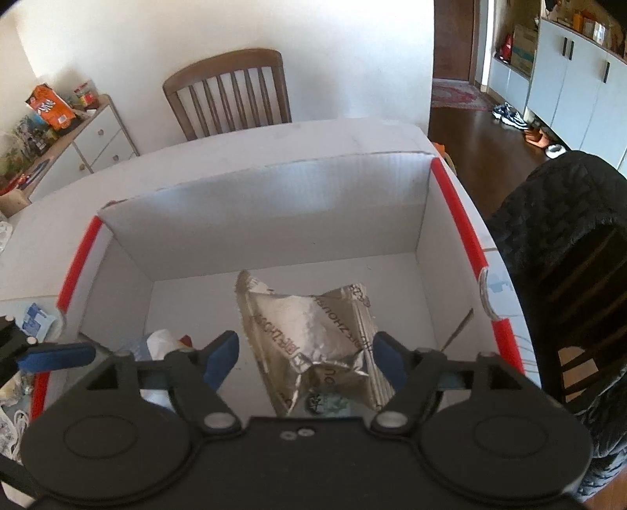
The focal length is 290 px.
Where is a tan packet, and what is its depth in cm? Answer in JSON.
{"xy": [308, 342], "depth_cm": 13.0}
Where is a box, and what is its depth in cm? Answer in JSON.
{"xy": [160, 259], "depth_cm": 25.4}
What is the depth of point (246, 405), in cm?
20.4
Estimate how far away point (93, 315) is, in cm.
18.3
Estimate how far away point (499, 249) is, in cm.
49.6
